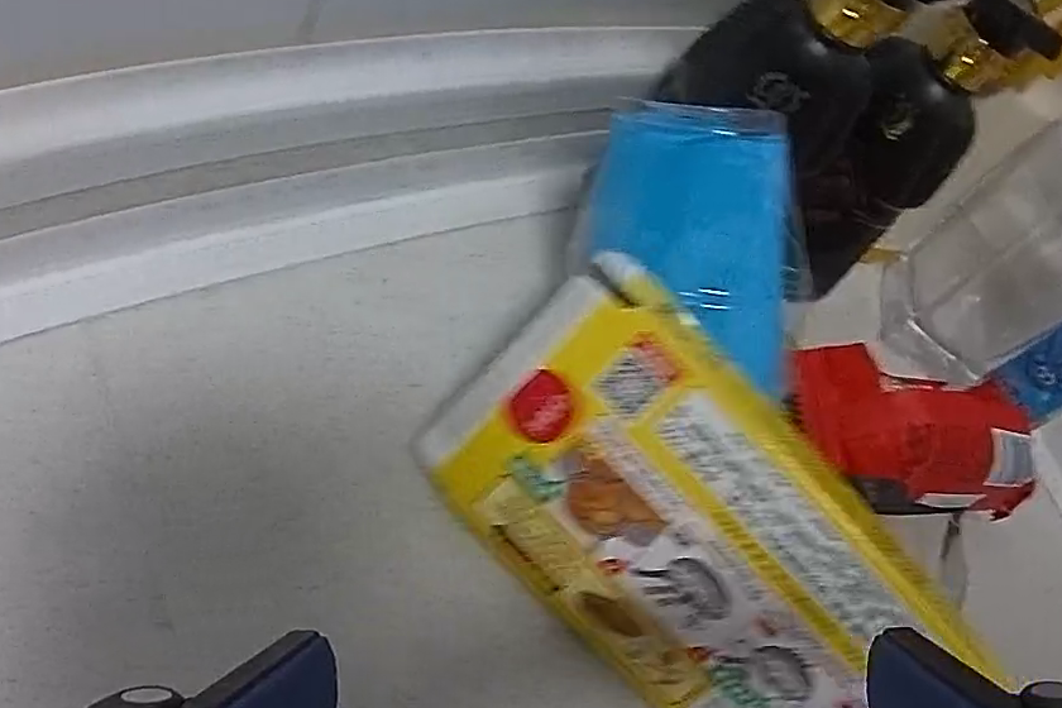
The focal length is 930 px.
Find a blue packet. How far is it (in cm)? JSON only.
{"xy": [699, 216], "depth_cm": 26.2}
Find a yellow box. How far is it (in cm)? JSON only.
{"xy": [712, 564], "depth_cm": 24.2}
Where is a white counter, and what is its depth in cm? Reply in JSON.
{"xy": [42, 526], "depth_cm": 20.0}
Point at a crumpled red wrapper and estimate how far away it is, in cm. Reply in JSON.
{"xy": [914, 431], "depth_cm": 29.8}
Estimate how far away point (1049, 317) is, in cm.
37.7
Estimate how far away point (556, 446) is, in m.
0.25
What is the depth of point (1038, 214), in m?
0.39
